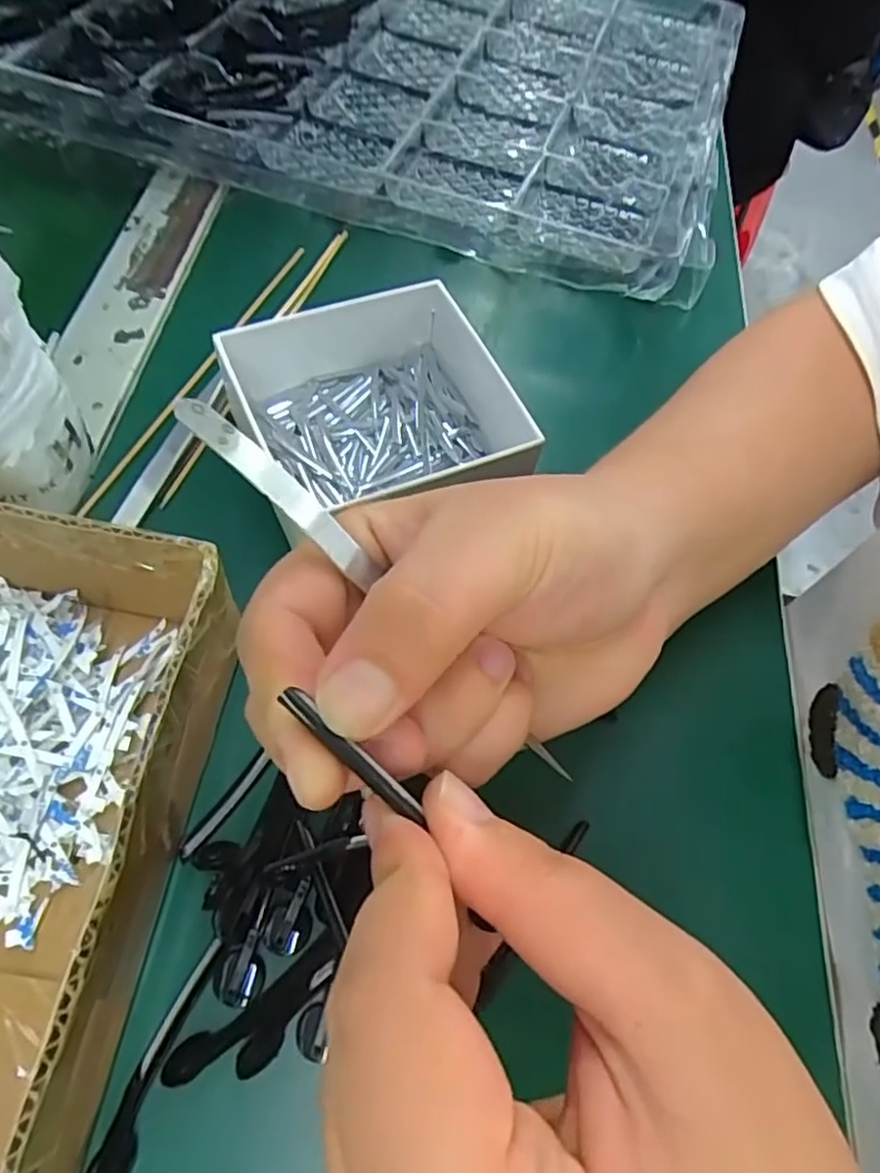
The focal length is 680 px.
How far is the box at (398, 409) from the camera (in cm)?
28.6
